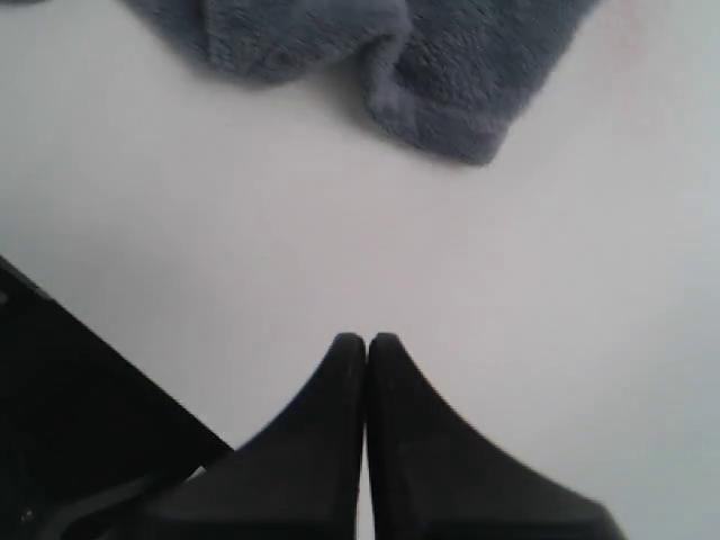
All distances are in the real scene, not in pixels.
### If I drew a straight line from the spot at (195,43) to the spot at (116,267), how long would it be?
Around 12.0 cm, point to point.

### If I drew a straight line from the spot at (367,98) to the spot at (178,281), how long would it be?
Around 13.4 cm, point to point.

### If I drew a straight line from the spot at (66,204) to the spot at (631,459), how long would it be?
Around 30.0 cm, point to point.

